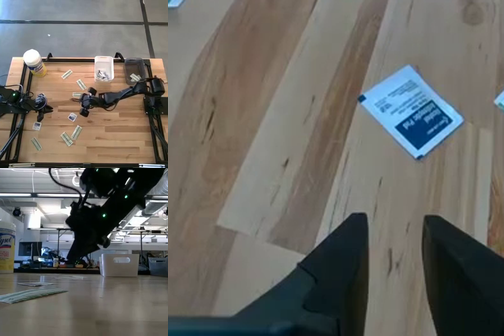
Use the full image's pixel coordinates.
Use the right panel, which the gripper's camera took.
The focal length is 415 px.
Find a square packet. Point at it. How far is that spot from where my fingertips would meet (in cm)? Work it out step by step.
Where the fingertips would meet: at (403, 236), depth ~ 11.0 cm
Square packet: at (412, 111), depth ~ 24.7 cm
Ahead = object depth - fingertip depth = 24.7 - 11.0 = 13.7 cm
Right of the fingertips ~ 1.8 cm
Down from the fingertips ~ -5.1 cm
Distance = sqrt(ahead**2 + right**2 + down**2) = sqrt(13.7**2 + 1.8**2 + (-5.1)**2) = 14.7 cm
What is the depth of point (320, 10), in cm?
26.3
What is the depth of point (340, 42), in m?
0.256
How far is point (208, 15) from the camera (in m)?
0.232
